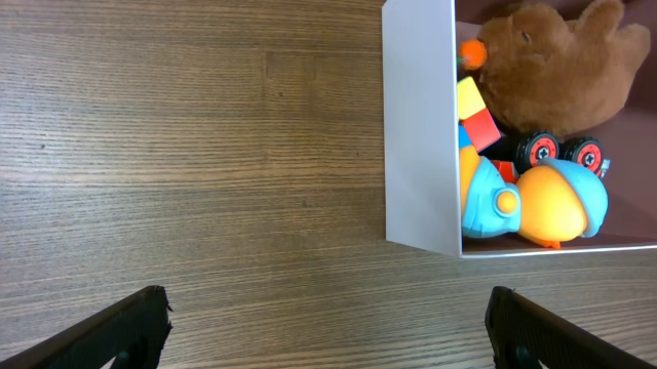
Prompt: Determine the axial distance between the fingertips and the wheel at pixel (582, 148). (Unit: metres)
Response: 0.151m

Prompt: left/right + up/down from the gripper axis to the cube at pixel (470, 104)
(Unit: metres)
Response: right: 0.097m, then up: 0.022m

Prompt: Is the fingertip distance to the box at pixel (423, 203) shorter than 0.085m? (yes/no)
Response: no

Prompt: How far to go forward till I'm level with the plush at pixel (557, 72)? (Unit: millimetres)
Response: 169mm

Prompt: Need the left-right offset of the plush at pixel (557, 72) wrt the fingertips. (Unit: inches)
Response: right: 6.2in

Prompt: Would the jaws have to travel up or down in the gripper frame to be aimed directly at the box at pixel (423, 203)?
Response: down

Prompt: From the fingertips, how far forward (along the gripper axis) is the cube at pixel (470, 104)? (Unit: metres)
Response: 0.159m

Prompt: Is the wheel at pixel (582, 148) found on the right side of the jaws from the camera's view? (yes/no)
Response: yes

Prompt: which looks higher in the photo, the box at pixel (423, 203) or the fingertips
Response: the box at pixel (423, 203)

